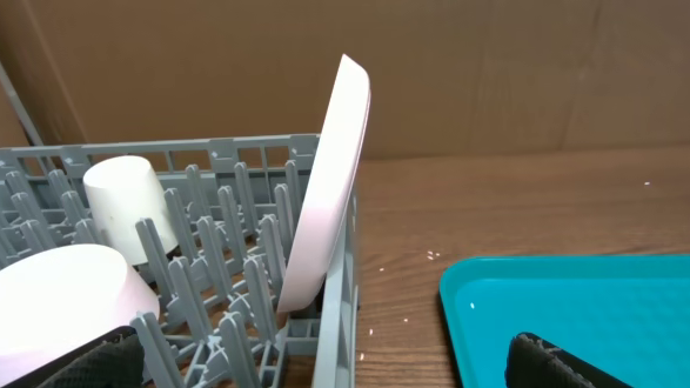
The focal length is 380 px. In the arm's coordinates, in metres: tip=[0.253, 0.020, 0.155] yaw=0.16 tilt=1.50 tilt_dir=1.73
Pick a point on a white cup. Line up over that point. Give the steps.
White cup: at (120, 181)
Going straight down, the gripper lands: below the image
Gap right in the image ≈ -0.185 m
Gap up in the image ≈ 0.240 m
Image right, in the arm's axes = (cos(yaw), sin(yaw)) = (cos(0.16), sin(0.16)) = (0.987, 0.159)
Image up, in the arm's axes = (-sin(yaw), cos(yaw)) = (-0.159, 0.987)
Move = gap right × image right + gap up × image up = -0.185 × (0.987, 0.159) + 0.240 × (-0.159, 0.987) = (-0.221, 0.207) m
Goal = tip + move = (0.253, 0.020) + (-0.221, 0.207) = (0.032, 0.227) m
Length of the move = √((-0.221)² + 0.207²) = 0.303 m
Lined up before moving (within 0.02 m)? 0.303 ≥ 0.02, so no
